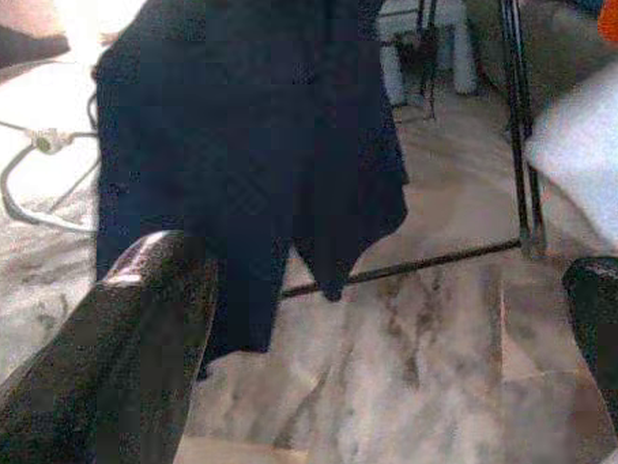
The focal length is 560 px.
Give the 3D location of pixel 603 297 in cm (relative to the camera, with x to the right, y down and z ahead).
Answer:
(4.6, 1.0, 8.3)

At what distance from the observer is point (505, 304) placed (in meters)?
0.983

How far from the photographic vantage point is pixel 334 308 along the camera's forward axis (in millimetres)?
1053

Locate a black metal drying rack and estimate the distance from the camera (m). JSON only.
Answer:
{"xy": [515, 89], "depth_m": 0.995}

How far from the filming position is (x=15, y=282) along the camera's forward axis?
1.273 m

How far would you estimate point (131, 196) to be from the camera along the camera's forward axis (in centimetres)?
43.8

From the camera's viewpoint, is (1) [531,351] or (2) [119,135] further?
(1) [531,351]

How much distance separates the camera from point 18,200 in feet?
5.026

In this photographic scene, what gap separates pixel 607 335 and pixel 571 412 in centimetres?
84.2

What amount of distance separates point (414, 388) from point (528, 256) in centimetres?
37.8

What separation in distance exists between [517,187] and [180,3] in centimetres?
80.4

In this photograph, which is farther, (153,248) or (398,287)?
(398,287)

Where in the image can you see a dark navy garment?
[251,142]

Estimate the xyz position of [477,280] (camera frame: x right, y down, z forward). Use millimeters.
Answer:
(325, 94, 1040)

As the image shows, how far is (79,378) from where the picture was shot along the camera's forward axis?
0.063 meters

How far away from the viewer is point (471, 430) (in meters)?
0.812

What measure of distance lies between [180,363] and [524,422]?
2.761ft

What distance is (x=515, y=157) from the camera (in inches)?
40.60

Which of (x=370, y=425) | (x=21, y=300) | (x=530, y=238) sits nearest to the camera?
(x=370, y=425)
